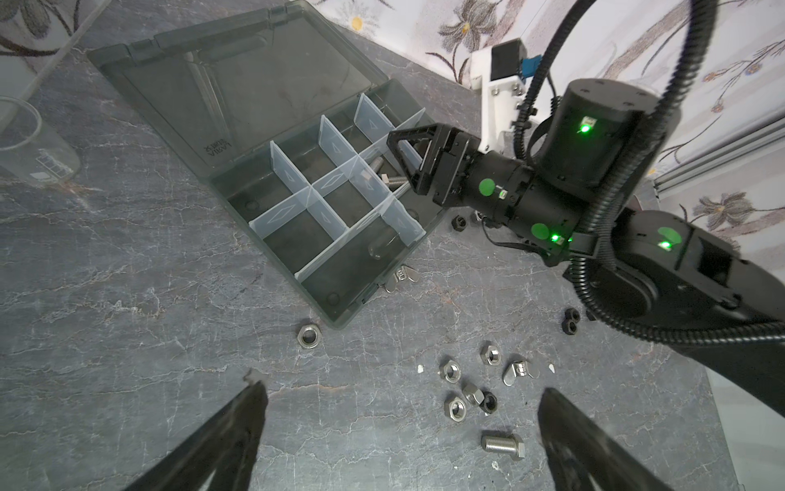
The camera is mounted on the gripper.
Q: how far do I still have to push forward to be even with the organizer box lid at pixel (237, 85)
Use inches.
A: 14.1 inches
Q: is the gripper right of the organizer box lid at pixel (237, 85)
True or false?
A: true
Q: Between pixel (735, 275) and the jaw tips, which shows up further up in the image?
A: pixel (735, 275)
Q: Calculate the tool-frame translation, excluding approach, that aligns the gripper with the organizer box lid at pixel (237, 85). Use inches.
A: left by 8.5 inches, up by 3.9 inches
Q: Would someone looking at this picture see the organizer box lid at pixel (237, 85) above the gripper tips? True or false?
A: true
